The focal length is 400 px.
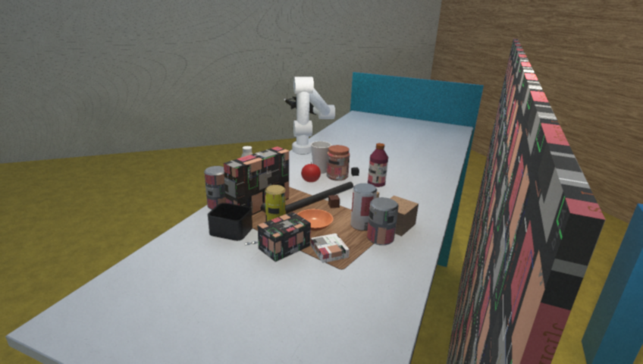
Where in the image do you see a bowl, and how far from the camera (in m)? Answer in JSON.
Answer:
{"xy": [317, 218], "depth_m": 1.157}

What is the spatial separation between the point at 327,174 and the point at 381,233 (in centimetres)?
45.5

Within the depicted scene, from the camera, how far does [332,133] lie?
1.96 metres

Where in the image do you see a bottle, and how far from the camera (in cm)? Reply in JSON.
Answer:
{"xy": [377, 166], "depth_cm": 136.4}

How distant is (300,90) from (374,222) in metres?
0.74

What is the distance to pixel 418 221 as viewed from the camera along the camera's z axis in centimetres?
118.1

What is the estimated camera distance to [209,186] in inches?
45.71

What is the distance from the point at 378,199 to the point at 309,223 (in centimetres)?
19.9

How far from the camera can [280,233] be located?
37.44 inches

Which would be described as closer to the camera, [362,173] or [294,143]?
[362,173]

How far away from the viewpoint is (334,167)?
1406 millimetres

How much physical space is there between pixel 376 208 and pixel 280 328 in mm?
392

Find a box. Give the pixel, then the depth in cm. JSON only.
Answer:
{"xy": [283, 236], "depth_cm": 95.6}

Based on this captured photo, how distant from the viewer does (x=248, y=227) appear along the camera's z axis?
1.07 meters

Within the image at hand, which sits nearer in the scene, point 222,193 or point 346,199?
point 222,193

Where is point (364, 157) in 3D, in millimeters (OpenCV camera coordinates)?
(180, -104, 1665)

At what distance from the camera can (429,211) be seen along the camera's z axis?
124.5cm

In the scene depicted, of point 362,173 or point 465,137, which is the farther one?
point 465,137

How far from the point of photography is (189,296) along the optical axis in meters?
0.85

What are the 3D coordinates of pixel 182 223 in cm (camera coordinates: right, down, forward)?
(-39.4, 11.7, 112.2)

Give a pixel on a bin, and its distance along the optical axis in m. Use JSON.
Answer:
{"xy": [228, 225], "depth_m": 1.032}
